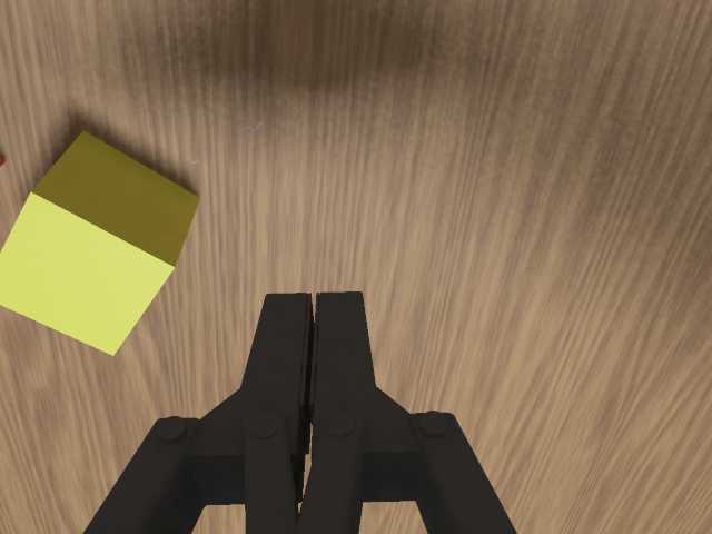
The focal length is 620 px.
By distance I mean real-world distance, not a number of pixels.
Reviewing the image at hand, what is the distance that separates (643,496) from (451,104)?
24.5 cm

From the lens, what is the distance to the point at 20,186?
215mm

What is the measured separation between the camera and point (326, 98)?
200 millimetres

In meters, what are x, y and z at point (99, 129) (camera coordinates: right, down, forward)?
(-0.084, -0.045, 0.204)

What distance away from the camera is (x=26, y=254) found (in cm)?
18.0

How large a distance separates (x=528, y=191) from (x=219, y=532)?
0.799ft

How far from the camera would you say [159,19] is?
0.608ft

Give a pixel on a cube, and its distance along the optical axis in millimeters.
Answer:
(95, 244), 179 millimeters

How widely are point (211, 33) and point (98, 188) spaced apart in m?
0.058

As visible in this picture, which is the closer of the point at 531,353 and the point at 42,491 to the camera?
the point at 531,353

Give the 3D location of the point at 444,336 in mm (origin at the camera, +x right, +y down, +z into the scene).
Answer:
(37, 29, 259)

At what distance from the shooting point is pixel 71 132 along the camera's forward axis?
204 millimetres

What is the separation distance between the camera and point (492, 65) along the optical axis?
0.642 ft

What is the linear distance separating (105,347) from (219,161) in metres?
0.072

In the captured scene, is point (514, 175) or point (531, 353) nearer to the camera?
point (514, 175)

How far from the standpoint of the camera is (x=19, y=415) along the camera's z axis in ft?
0.915

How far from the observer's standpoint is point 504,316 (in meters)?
0.254

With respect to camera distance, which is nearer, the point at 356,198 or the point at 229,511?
the point at 356,198
